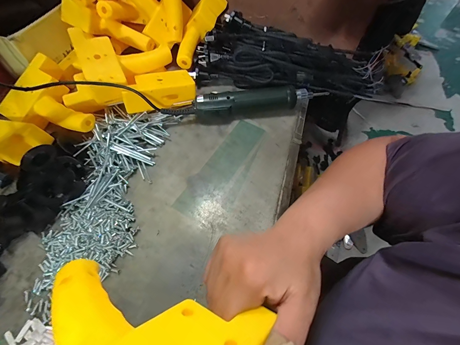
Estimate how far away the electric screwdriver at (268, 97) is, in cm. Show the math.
Edges: (193, 100), (328, 94)
Real span across the line of sight ~ 25.0 cm
Apparent span = sqrt((328 - 193)**2 + (100 - 94)**2) = 135 px
Focal length ~ 230 px
Distance = focal length * real span / apparent span = 230 * 25.0 / 135 = 42.6 cm
